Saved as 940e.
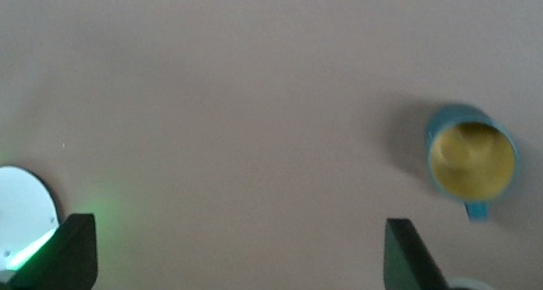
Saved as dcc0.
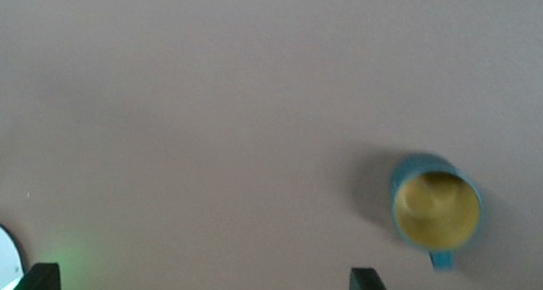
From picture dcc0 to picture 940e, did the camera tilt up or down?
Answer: down
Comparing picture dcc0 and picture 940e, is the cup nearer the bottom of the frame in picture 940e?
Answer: no
